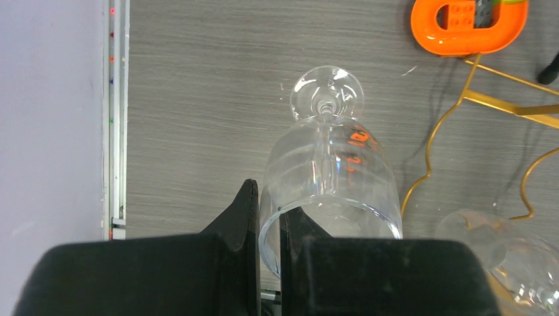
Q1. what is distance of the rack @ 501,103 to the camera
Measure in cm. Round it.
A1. 36 centimeters

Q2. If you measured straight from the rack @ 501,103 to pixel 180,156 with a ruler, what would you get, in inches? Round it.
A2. 18 inches

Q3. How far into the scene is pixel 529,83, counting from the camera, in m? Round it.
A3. 0.40 meters

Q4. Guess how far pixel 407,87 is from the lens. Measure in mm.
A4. 414 millimeters

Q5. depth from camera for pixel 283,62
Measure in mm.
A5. 423 millimeters

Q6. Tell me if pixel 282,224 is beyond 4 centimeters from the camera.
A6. yes

